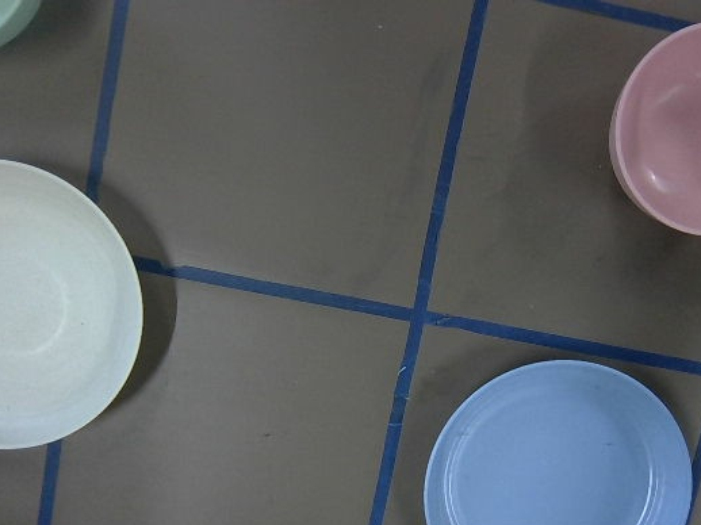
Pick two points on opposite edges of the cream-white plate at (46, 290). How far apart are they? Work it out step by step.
Real size: about 18.8 cm
Edge pixels: (46, 172), (46, 441)
Size in pixels = 441 - 172 = 269 px
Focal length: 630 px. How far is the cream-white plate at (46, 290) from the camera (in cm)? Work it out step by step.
Distance = focal length * real size / size in pixels = 630 * 18.8 / 269 = 44.0 cm
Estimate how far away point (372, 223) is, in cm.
46.1
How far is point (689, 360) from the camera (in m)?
0.482
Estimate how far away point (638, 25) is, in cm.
45.1
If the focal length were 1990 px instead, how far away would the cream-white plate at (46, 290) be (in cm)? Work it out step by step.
Distance = focal length * real size / size in pixels = 1990 * 18.8 / 269 = 139.1 cm
